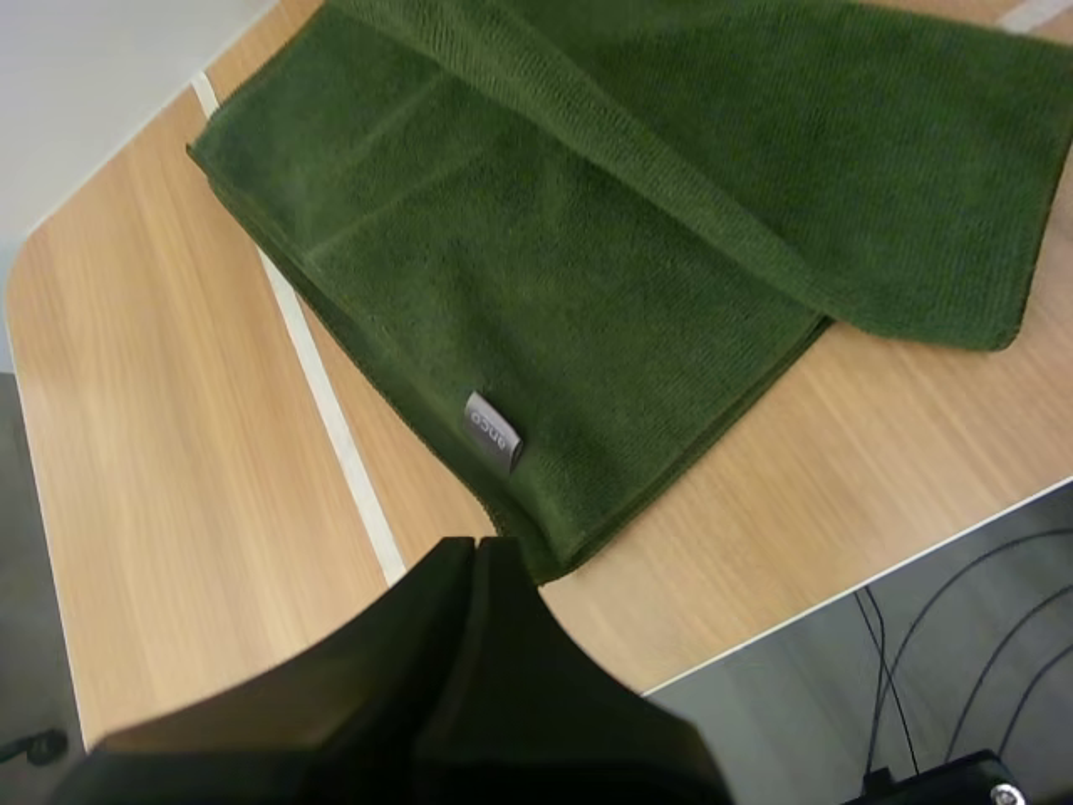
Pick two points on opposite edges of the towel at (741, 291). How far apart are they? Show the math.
True span ≈ 33.2 cm
Endpoints: (299, 291), (1028, 291)
Apparent span = 1028 - 299 = 729 px
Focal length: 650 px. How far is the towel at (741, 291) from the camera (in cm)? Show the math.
Depth = focal length * true span / apparent span = 650 * 33.2 / 729 = 29.6 cm
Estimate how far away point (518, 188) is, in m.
0.30
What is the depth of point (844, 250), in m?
0.25
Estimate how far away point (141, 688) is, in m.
0.35
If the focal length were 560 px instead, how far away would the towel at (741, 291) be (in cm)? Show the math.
Depth = focal length * true span / apparent span = 560 * 33.2 / 729 = 25.5 cm
